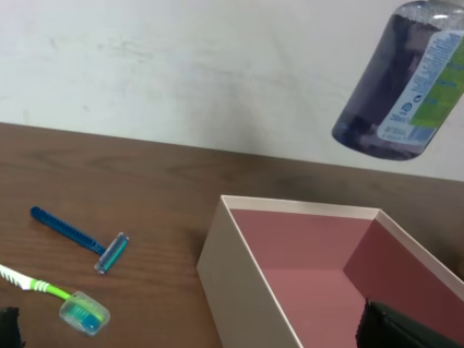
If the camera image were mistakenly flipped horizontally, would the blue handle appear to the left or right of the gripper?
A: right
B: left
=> A
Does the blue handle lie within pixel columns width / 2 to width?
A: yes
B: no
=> B
